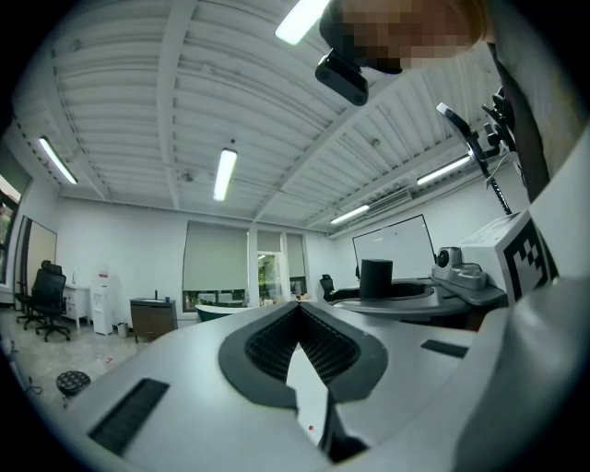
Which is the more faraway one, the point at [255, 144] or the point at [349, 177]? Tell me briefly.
The point at [349, 177], I'd say.
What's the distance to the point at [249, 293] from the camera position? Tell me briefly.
About 10.4 feet.
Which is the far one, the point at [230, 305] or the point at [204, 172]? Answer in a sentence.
The farther one is the point at [230, 305].
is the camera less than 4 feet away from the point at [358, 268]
Nope.
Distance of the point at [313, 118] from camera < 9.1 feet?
Yep.
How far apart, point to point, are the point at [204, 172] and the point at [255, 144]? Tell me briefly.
Around 3.0 feet, point to point.
